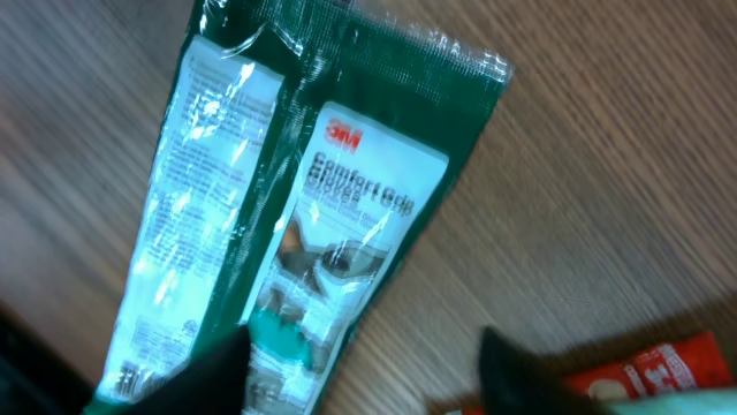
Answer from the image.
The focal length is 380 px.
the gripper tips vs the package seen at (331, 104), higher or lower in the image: lower
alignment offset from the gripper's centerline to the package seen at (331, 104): 1.6 centimetres left and 4.2 centimetres up
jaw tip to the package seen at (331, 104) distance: 11.5 centimetres
